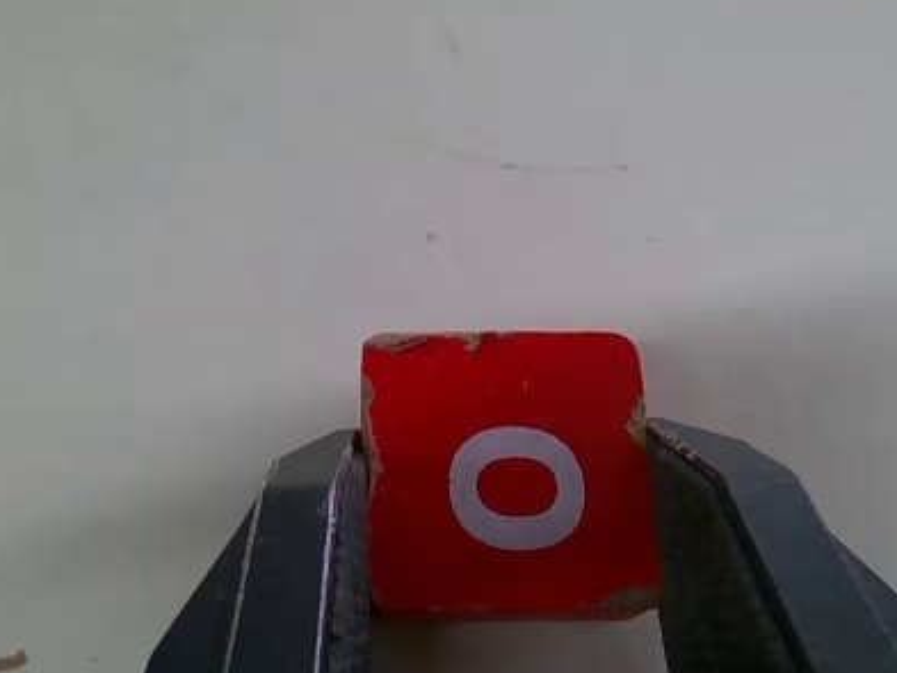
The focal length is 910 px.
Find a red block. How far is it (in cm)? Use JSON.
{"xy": [505, 439], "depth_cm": 9.7}
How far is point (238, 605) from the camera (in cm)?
6.7
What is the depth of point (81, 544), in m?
0.103
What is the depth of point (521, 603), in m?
0.092
